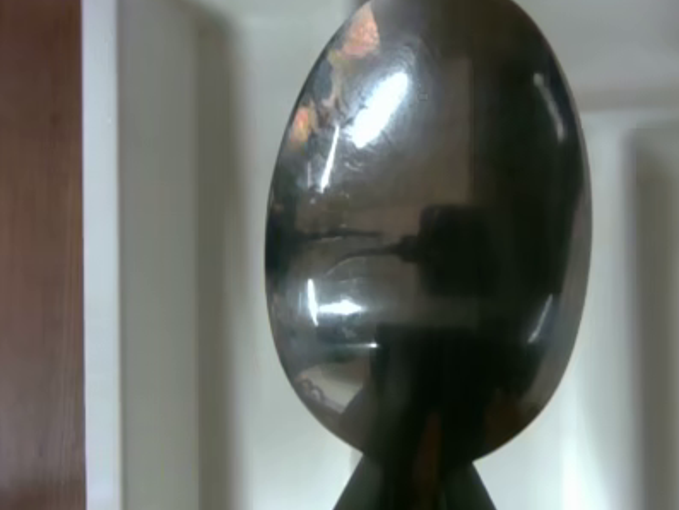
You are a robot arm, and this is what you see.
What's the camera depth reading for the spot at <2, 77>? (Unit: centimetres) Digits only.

31.9

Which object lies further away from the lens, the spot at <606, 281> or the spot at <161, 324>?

spot at <161, 324>

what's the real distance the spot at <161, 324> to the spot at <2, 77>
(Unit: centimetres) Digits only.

16.7

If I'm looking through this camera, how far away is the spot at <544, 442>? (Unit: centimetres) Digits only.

24.3

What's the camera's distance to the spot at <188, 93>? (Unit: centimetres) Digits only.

28.4

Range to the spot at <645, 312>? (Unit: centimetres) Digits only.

23.3

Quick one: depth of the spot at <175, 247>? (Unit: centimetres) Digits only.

27.4

